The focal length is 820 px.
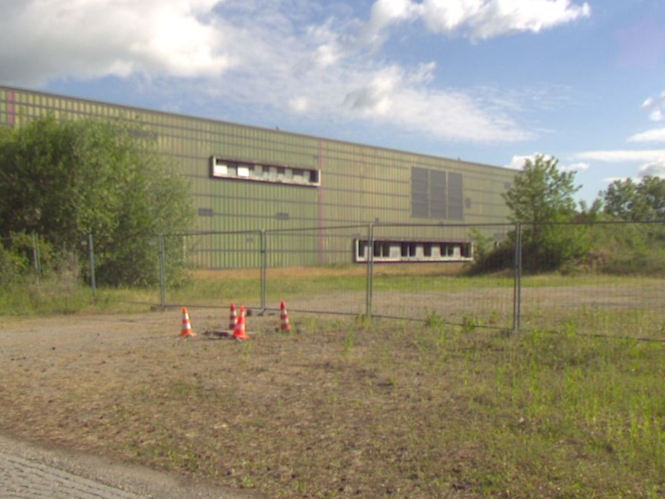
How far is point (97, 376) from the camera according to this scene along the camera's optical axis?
9680 mm

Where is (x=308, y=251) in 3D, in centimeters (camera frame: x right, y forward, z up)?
(-185, 6109, -13)

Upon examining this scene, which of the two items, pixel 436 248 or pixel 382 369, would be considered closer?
pixel 382 369

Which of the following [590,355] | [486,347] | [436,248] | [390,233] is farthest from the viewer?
[436,248]

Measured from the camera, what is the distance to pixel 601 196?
205ft

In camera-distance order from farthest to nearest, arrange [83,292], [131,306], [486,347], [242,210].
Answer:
[242,210], [83,292], [131,306], [486,347]

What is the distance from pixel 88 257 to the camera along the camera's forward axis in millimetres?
28931

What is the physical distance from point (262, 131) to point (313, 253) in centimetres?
996

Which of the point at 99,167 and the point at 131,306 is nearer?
the point at 131,306

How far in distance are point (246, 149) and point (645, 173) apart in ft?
137

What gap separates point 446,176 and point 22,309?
59.4 meters

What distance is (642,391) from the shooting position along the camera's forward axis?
8.07 metres

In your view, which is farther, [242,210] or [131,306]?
[242,210]

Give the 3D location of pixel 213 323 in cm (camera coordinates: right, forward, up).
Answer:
(-232, 1574, -139)

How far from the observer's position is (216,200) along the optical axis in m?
54.1

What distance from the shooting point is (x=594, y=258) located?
5438cm

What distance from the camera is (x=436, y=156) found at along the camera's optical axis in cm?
7476

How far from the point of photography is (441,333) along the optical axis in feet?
41.4

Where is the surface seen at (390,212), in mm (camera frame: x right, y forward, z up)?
(4802, 69078, 2984)

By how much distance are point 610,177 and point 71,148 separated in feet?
195

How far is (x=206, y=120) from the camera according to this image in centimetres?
5353

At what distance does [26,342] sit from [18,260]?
14207 mm

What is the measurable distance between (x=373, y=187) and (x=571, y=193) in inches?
679
